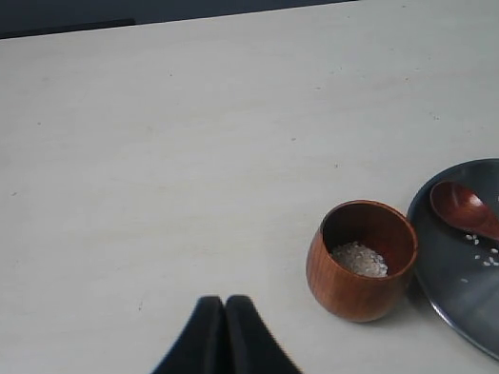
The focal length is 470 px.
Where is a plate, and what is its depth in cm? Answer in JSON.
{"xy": [477, 297], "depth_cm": 38.4}
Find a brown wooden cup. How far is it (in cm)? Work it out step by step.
Position in the image: (358, 299)
Edge pixels: (335, 314), (386, 205)
Size in pixels = √((386 - 335)² + (314 - 205)²) = 120 px
True size ≈ 9.1 cm
Depth = focal length × true size / size in pixels = 470 × 9.1 / 120 = 35.6 cm
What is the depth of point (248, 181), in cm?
46.6
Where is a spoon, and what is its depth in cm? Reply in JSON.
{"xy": [455, 202], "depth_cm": 42.7}
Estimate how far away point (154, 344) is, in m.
0.375
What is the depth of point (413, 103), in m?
0.520
